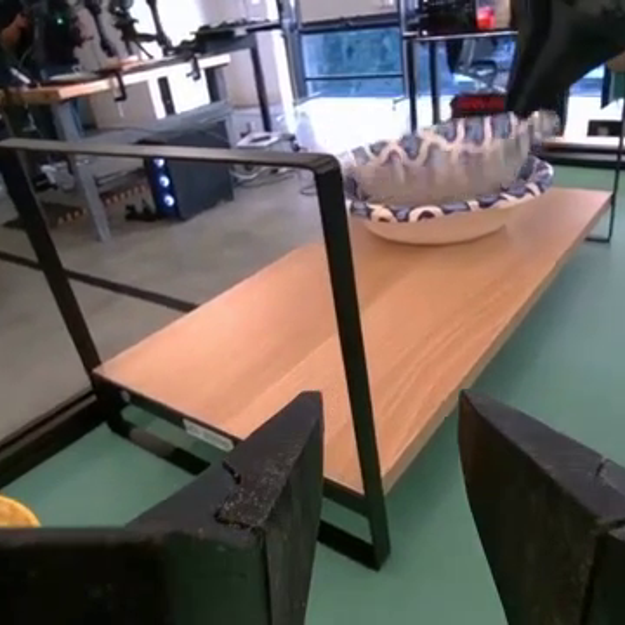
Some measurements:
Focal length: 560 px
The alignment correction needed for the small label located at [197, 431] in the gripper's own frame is 86 mm left and 102 mm down.
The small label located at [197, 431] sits 209 mm from the gripper's fingertips.
